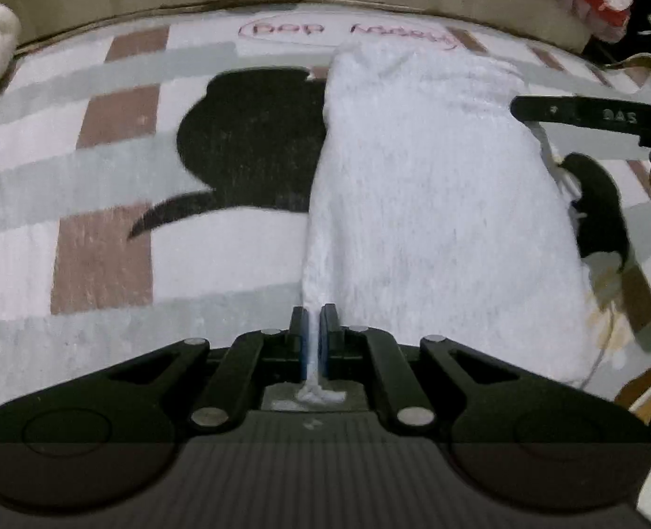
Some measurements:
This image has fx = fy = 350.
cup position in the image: cup not found
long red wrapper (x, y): no long red wrapper in view
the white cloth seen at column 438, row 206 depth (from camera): 7.3 inches
